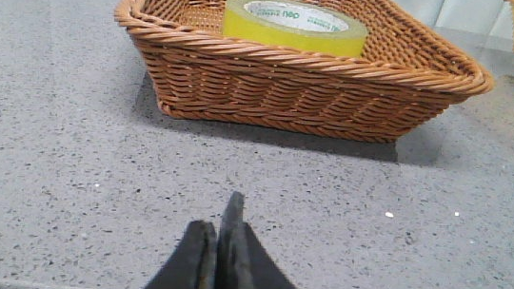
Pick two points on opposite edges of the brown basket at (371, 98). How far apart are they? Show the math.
Actual span ≈ 22.8 cm
Edges: (121, 25), (491, 78)
Span in the image = √((491 − 121)² + (78 − 25)²) = 374 px
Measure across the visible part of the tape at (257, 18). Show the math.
Actual span ≈ 10.3 cm
Edges: (224, 13), (366, 36)
Span in the image = √((366 − 224)² + (36 − 13)²) = 144 px
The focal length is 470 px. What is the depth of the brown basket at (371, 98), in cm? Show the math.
Depth = focal length × actual span ÷ span in the image = 470 × 22.8 ÷ 374 = 28.7 cm
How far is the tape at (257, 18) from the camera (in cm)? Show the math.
Depth = focal length × actual span ÷ span in the image = 470 × 10.3 ÷ 144 = 33.6 cm
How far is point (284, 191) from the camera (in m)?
0.26
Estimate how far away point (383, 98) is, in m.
0.29
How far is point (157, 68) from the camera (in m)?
0.29
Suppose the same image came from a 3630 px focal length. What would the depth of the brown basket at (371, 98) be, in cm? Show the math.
Depth = focal length × actual span ÷ span in the image = 3630 × 22.8 ÷ 374 = 221.3 cm
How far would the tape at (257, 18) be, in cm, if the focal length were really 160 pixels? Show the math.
Depth = focal length × actual span ÷ span in the image = 160 × 10.3 ÷ 144 = 11.4 cm
